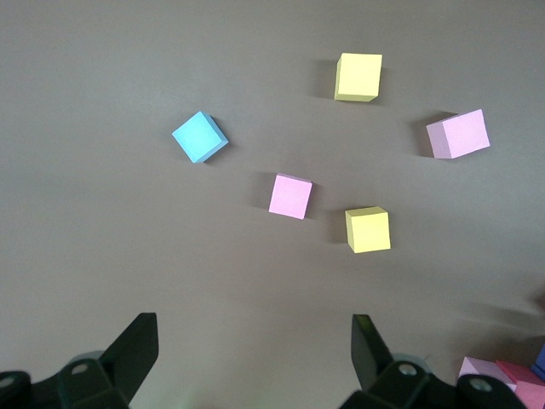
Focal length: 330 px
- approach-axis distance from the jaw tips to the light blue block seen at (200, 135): 0.382 m
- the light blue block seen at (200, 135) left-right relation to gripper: left
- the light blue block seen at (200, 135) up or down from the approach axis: up
